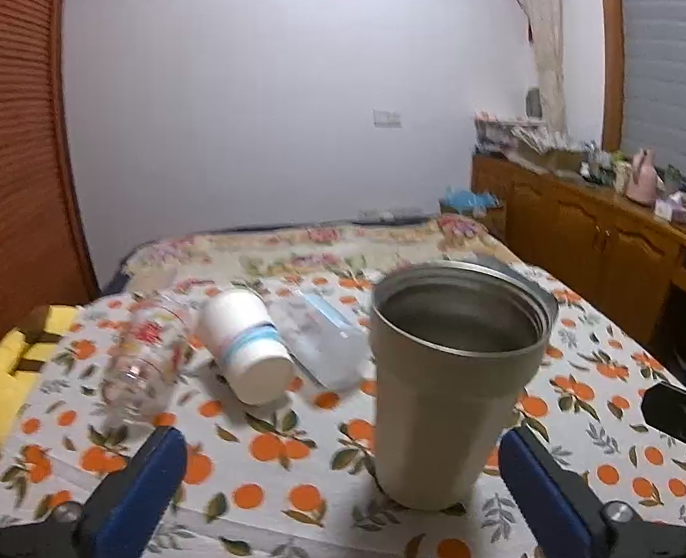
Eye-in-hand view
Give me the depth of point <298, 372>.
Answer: approx. 0.334 m
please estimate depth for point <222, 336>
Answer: approx. 0.295 m
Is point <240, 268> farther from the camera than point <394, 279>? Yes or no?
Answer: yes
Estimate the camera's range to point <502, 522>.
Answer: approx. 0.192 m
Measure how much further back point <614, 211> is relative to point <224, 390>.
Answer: approx. 0.979 m
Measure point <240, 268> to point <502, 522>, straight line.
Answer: approx. 1.102 m
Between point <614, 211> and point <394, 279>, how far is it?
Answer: approx. 1.566 m
